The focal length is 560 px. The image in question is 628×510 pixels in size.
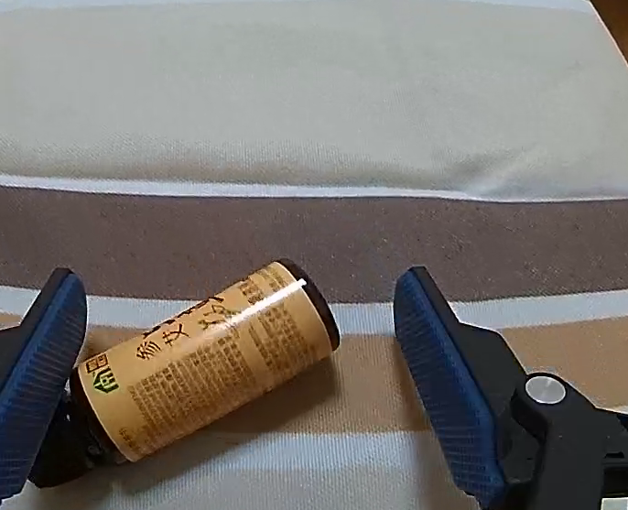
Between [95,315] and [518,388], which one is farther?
[95,315]

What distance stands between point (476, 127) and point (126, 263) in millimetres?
108

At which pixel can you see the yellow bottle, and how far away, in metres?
[213,362], 0.107 metres

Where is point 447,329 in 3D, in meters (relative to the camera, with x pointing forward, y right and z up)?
(0.100, 0.024, -0.014)

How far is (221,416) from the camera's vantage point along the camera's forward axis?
0.376ft

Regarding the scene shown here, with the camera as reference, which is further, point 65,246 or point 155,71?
point 155,71

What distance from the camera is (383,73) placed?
17.2 centimetres

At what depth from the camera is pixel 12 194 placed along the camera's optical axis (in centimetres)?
14.4

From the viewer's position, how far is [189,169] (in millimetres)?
152

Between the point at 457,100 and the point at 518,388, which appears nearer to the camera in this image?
the point at 518,388

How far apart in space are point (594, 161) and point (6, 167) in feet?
0.589

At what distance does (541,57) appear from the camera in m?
0.180

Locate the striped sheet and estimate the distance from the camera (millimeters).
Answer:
(149, 59), 170 millimeters

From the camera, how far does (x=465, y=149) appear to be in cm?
16.0

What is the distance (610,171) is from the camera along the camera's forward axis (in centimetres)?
16.0

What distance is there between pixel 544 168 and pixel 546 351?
56 millimetres

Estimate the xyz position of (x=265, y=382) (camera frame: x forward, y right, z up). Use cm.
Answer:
(11.3, -0.9, -2.6)

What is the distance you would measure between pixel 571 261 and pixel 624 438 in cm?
7.7

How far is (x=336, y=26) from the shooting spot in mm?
181
